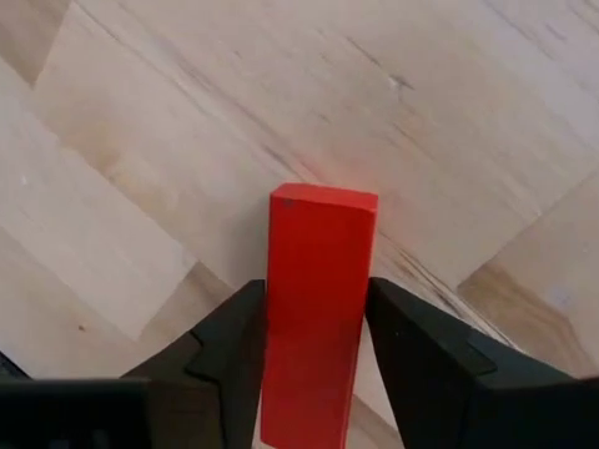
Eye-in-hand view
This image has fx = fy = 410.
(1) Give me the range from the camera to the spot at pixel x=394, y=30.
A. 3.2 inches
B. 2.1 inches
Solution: A. 3.2 inches
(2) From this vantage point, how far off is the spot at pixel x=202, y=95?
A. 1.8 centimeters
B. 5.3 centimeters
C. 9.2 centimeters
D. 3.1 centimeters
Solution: C. 9.2 centimeters
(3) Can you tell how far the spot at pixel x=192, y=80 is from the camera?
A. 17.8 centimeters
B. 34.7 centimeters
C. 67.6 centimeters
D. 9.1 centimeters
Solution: D. 9.1 centimeters
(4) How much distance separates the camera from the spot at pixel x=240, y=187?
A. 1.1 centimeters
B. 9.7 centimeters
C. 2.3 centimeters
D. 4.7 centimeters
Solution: B. 9.7 centimeters
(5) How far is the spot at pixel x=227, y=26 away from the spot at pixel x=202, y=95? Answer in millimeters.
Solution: 16 millimeters
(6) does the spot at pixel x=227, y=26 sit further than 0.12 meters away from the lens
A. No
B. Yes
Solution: A. No
